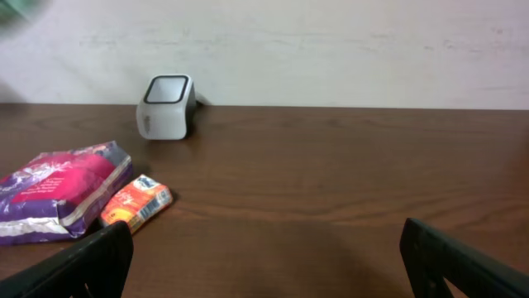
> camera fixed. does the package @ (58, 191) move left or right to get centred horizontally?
right
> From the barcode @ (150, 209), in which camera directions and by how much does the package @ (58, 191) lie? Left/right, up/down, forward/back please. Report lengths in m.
left by 0.067 meters, up by 0.030 meters, back by 0.056 meters
